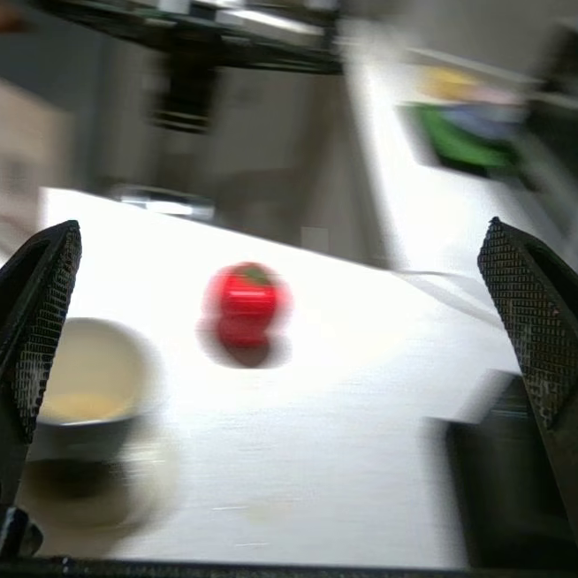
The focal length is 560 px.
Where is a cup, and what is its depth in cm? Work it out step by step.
Pixel: (100, 380)
Opposite edges: (79, 461), (117, 324)
Span in the image = √((117 - 79)² + (461 - 324)²) = 142 px
Real span ≈ 8.8 cm
Distance = focal length × real span / span in the image = 560 × 8.8 / 142 = 34.7 cm
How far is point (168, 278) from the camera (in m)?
0.584
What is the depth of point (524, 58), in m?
1.573
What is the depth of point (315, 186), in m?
1.684
